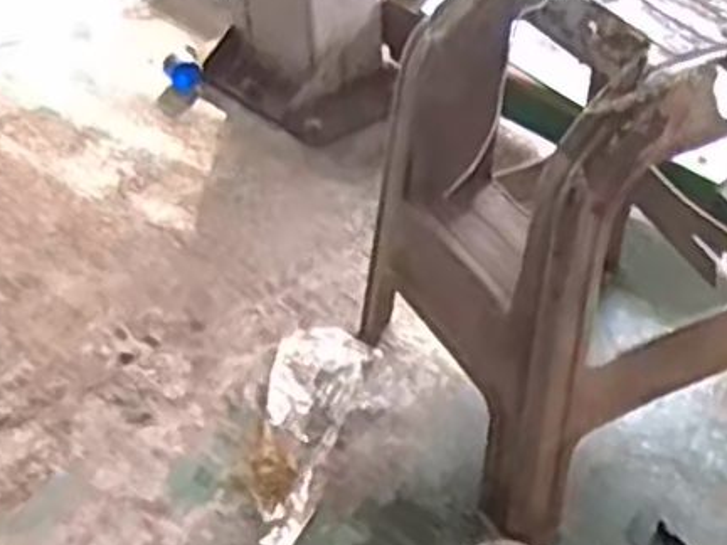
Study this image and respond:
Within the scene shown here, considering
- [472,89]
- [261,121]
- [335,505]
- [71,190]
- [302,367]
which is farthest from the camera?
[261,121]

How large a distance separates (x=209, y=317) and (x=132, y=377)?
0.152 m

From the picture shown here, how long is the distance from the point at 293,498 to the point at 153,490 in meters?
0.176

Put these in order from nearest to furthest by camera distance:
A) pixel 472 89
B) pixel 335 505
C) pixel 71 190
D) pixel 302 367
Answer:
pixel 472 89 → pixel 335 505 → pixel 302 367 → pixel 71 190

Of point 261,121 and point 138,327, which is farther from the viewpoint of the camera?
point 261,121

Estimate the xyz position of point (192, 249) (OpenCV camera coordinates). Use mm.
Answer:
(-280, -41, 1831)

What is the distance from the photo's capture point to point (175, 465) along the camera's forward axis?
4.765ft

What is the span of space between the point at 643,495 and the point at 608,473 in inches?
2.14

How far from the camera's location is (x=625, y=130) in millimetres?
1061

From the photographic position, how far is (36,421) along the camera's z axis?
60.21 inches

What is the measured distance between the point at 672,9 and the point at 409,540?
718 mm

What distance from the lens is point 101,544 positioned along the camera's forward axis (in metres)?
1.383

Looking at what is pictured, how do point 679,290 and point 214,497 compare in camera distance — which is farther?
point 679,290

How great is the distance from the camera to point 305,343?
1.628 metres

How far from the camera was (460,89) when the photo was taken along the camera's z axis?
4.165 feet

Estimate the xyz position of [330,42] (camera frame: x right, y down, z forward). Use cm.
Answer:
(-6.2, -45.0, 206.9)

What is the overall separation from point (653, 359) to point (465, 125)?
364 millimetres

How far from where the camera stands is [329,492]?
1413mm

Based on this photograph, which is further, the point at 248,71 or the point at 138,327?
the point at 248,71

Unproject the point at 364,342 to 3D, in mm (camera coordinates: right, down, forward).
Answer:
(5, 103, 1630)

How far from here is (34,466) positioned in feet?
4.808

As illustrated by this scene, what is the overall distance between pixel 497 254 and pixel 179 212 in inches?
33.25

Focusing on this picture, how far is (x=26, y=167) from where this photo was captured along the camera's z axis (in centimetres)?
201.2
